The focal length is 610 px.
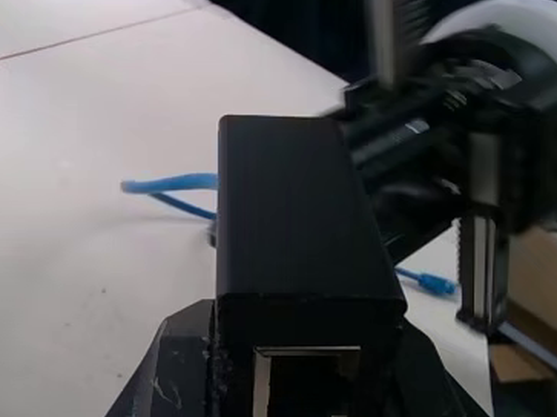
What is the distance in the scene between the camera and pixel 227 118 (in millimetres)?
104

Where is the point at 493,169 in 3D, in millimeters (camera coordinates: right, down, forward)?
(48, -8, 143)

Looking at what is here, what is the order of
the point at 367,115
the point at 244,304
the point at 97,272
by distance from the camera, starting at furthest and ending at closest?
1. the point at 97,272
2. the point at 367,115
3. the point at 244,304

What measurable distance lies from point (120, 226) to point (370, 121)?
202 mm

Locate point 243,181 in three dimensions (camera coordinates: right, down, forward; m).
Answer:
(-0.005, -0.004, 0.088)

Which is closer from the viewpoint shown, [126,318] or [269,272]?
[269,272]

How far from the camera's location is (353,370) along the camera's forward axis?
0.07 m

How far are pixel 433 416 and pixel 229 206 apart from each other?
0.121ft

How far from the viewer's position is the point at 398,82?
0.514ft

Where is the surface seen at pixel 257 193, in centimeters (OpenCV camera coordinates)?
(-0.3, -0.2, 8.6)

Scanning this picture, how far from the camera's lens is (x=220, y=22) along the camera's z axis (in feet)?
2.32

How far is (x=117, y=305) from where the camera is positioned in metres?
0.27

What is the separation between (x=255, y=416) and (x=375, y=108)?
0.10 meters

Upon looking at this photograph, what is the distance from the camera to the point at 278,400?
0.07m

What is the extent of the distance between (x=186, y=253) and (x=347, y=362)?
0.837ft

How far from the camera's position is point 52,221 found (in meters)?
0.29

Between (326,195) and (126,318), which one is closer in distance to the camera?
(326,195)

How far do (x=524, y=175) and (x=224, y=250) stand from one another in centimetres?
9.1

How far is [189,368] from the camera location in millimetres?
74

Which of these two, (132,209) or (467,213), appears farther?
(132,209)

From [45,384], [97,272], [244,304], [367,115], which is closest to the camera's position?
[244,304]

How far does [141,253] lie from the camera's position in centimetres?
30.3

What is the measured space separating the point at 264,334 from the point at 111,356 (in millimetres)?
191
